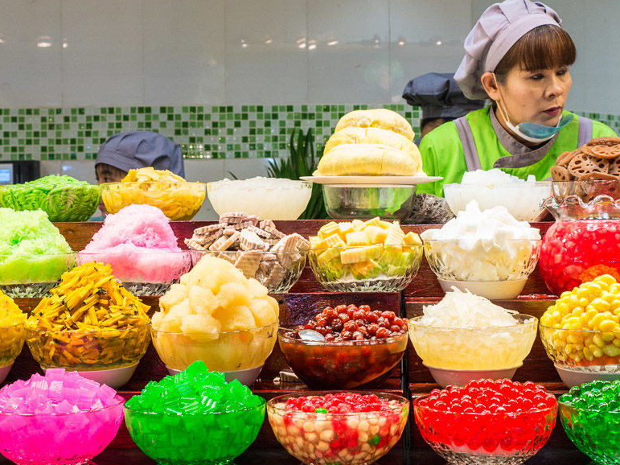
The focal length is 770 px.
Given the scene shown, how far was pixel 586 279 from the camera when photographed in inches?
79.0

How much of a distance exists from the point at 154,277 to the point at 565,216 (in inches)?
44.7

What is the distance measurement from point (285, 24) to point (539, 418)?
4433 millimetres

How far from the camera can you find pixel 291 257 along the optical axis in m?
2.06

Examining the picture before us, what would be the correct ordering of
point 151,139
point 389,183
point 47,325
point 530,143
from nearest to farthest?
point 47,325 → point 389,183 → point 530,143 → point 151,139

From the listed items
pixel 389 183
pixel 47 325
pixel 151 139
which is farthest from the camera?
pixel 151 139

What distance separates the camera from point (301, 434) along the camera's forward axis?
154 centimetres

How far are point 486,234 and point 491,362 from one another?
350 mm

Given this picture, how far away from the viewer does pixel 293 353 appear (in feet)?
5.98

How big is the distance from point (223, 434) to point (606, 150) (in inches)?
55.7

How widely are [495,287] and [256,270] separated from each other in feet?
2.05

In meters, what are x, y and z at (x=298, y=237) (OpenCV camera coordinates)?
(-0.03, 0.01, 2.05)

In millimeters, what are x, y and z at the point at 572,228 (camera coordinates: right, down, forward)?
(705, -12, 2050)

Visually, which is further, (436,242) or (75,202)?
(75,202)

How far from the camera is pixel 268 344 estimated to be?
6.12 ft

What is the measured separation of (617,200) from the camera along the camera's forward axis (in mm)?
2112

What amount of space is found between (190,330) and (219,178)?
13.0 ft

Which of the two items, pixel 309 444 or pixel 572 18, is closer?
pixel 309 444

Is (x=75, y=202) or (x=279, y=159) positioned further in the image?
(x=279, y=159)

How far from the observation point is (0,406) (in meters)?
1.63

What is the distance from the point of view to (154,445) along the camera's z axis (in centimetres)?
156

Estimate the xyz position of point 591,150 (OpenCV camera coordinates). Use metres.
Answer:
(0.83, -0.24, 2.26)

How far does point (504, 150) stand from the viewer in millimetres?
3753
